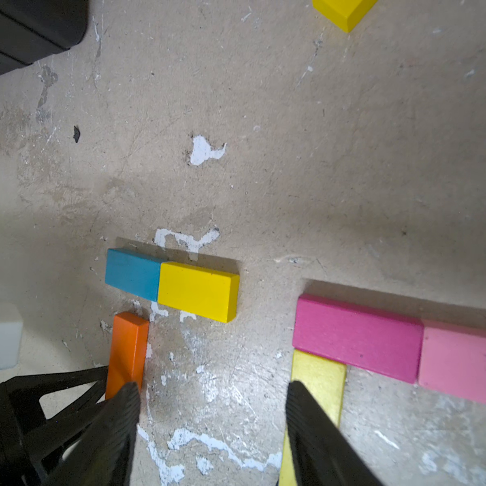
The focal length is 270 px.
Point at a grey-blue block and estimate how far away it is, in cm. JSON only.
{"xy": [131, 269], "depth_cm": 22.5}
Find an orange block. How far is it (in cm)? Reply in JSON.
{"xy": [131, 328], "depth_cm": 23.0}
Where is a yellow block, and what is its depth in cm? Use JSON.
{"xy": [199, 290], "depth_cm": 19.4}
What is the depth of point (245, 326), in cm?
19.4
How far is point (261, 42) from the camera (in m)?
0.185
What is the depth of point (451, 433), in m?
0.140
